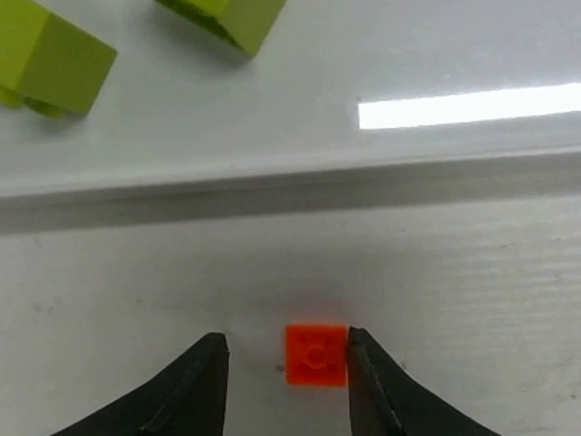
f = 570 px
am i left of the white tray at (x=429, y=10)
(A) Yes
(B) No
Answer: A
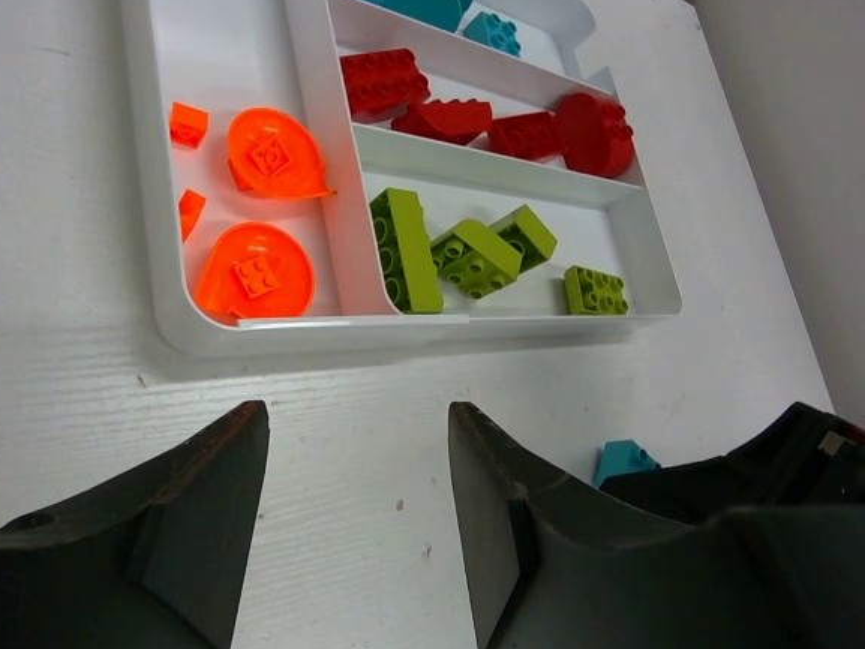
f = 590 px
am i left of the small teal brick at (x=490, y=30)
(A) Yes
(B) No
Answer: A
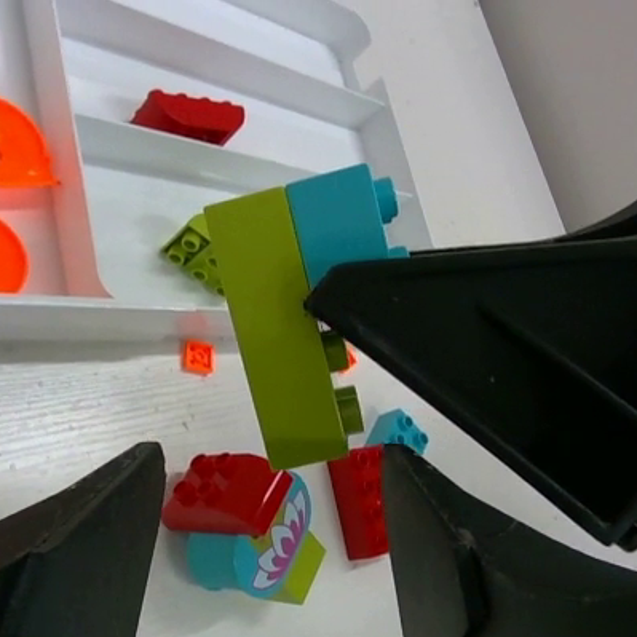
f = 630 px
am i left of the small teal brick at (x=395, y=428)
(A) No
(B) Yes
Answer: B
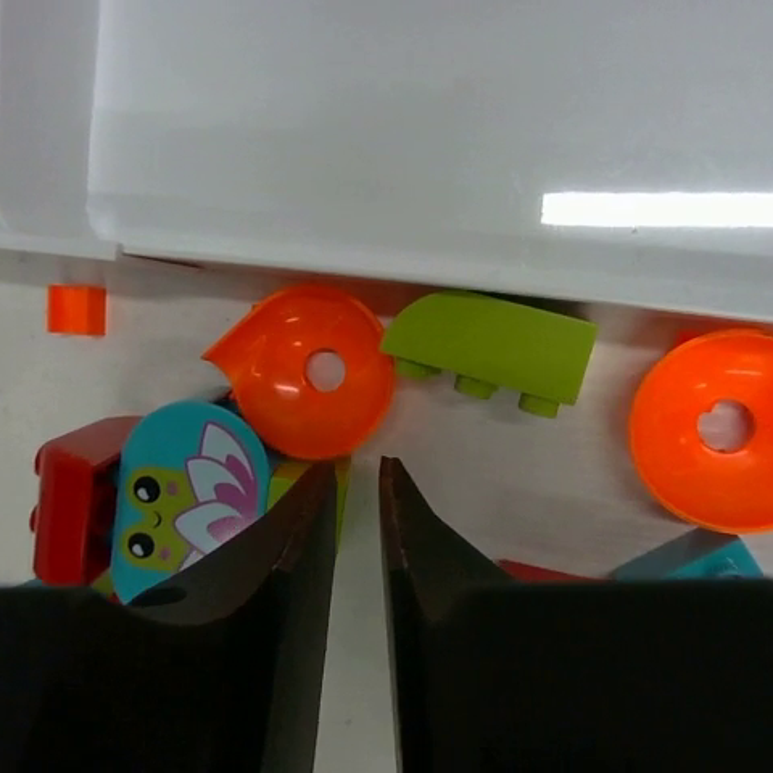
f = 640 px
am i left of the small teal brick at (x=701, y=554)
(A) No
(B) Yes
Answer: B
